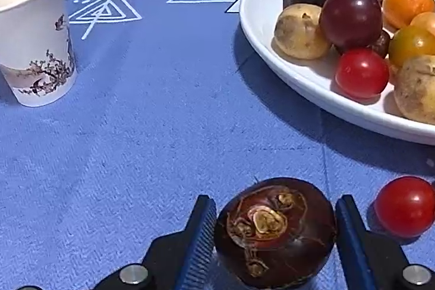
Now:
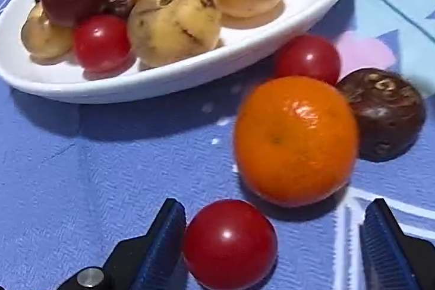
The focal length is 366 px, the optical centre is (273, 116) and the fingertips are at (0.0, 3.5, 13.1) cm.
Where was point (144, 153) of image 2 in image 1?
[378, 178]
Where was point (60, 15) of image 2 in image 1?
[337, 33]
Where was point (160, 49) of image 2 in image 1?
[425, 107]
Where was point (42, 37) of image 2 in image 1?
[304, 40]
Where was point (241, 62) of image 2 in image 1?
out of view
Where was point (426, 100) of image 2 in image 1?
out of view
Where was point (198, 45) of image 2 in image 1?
out of view
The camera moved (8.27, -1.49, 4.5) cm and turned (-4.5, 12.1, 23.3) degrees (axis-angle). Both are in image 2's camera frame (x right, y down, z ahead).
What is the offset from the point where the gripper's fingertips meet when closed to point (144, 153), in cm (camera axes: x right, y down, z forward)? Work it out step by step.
In image 1: (378, 178)
Lens distortion: too large to triangulate
Estimated depth ≈ 16.1 cm
Right of the camera ≈ -6.0 cm
Down from the camera ≈ 1.7 cm
Offset = (right, down, depth) − fingertips = (-6.0, 1.7, 16.1) − (0.0, 3.5, 13.1) = (-6.0, -1.8, 3.0) cm
If I closed now, would that point be between the fingertips? no
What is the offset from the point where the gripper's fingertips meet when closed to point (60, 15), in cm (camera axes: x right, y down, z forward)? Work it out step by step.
In image 1: (337, 33)
Lens distortion: too large to triangulate
Estimated depth ≈ 16.6 cm
Right of the camera ≈ -11.3 cm
Down from the camera ≈ -5.4 cm
Offset = (right, down, depth) − fingertips = (-11.3, -5.4, 16.6) − (0.0, 3.5, 13.1) = (-11.3, -8.9, 3.5) cm
If I closed now, would that point be between the fingertips? no
